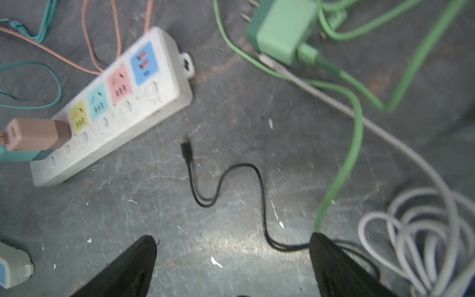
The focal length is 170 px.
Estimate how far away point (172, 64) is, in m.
0.17
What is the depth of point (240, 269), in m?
0.17
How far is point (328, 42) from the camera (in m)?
0.14
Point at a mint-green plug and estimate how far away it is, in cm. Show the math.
Position in the image: (279, 34)
Edge pixels: (256, 11), (307, 36)
Apparent size = √((307 − 256)² + (36 − 11)²) = 57 px
Real size ≈ 4.7 cm
Distance = focal length × real size ÷ apparent size = 170 × 4.7 ÷ 57 = 14.0 cm
